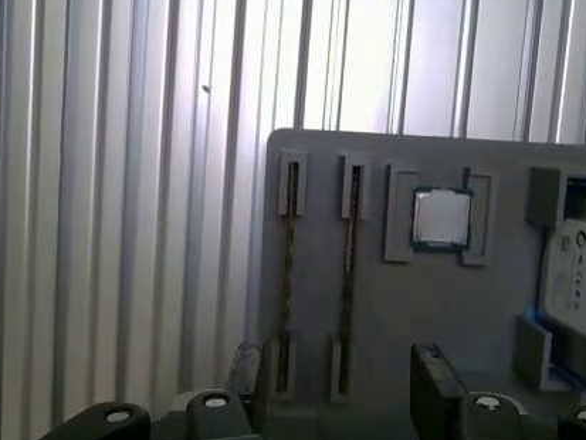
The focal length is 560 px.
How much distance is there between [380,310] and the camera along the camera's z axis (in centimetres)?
34.5

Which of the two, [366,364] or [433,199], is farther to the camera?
[366,364]

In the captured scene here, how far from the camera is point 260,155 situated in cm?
34.1

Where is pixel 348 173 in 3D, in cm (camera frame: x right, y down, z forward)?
(3.1, -2.6, 31.7)

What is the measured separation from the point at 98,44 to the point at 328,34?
138mm

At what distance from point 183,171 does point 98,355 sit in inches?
5.08

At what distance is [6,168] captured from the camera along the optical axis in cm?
34.1

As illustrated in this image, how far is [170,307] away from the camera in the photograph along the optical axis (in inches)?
13.88

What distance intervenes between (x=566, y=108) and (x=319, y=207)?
0.16 metres

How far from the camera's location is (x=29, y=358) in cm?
35.8

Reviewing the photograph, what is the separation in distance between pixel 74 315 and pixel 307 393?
0.15m

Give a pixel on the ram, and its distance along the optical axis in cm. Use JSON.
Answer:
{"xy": [290, 270], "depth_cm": 33.9}

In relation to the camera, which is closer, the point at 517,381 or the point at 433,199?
the point at 433,199

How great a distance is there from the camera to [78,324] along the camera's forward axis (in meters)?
0.35

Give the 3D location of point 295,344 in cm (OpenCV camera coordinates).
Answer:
(0.2, 7.5, 34.2)

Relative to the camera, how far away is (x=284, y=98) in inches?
13.30

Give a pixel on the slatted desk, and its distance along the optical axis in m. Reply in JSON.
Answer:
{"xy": [126, 142], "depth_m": 0.340}

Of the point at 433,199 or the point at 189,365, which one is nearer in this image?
the point at 433,199

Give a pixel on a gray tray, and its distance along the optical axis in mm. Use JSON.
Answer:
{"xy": [319, 283], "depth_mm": 342}

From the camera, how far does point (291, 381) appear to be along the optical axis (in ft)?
1.08
